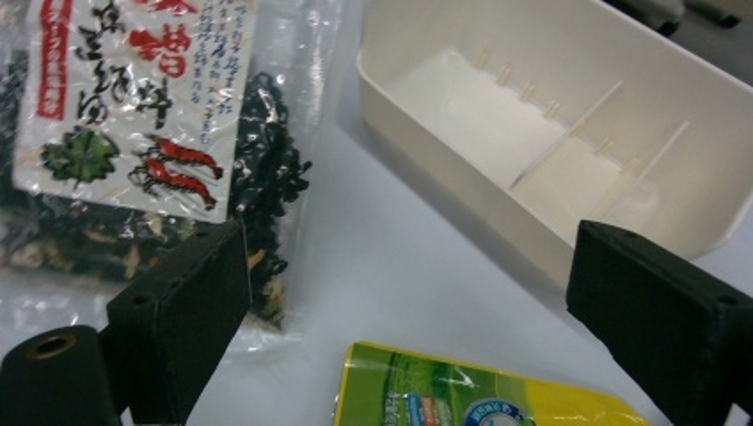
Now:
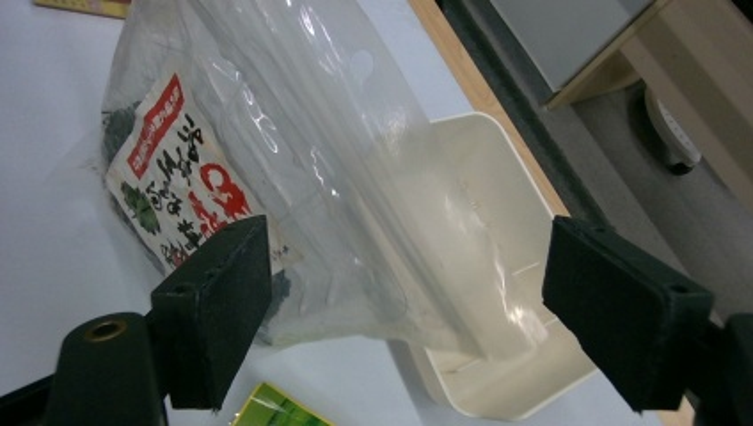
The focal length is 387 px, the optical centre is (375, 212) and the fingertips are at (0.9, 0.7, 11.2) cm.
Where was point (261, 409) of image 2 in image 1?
[367, 374]
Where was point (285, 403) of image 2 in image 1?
[393, 359]
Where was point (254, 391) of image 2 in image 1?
[348, 355]
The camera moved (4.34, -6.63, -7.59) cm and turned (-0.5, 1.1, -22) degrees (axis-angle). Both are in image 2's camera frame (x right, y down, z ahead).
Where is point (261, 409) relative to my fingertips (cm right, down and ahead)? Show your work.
Match in image 1: (367, 374)
Lens distortion: small
With the camera's turn undone = (367, 374) rotated by (0.5, -1.1, 22) degrees = (300, 354)
Disparity in y = 354 - 409 = -55 px
Pixels from centre = 354 - 212 = 142 px
Depth = (focal length × move down - pixels from centre × move ahead) / disparity = (387 × (-6.63) - 142 × (-7.59)) / (-55) = (-2565.81 - (-1077.78)) / (-55) = -1488.03 / (-55) = 27.1 cm
Right of the camera = (x - centre x) × depth / focal length = (261 - 375) × 27.1 / 387 = -8.0 cm
Down from the camera = (y - centre y) × depth / focal length = (409 - 212) × 27.1 / 387 = 13.8 cm
Offset = (right, down, depth) - fingertips = (-8.0, 13.8, 27.1) - (0.9, 0.7, 11.2) = (-8.9, 13.1, 15.9) cm
Between the fingers? no
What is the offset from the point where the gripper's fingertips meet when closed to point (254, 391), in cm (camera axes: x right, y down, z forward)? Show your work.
Match in image 1: (348, 355)
Lens distortion: small
With the camera's turn undone = (348, 355) rotated by (0.5, -1.1, 22) degrees = (290, 330)
Disparity in y = 330 - 391 = -61 px
Pixels from centre = 330 - 212 = 118 px
Depth = (focal length × move down - pixels from centre × move ahead) / disparity = (387 × (-6.63) - 118 × (-7.59)) / (-61) = (-2565.81 - (-895.62)) / (-61) = -1670.19 / (-61) = 27.4 cm
Right of the camera = (x - centre x) × depth / focal length = (254 - 375) × 27.4 / 387 = -8.6 cm
Down from the camera = (y - centre y) × depth / focal length = (391 - 212) × 27.4 / 387 = 12.7 cm
Offset = (right, down, depth) - fingertips = (-8.6, 12.7, 27.4) - (0.9, 0.7, 11.2) = (-9.5, 12.0, 16.2) cm
Between the fingers? no
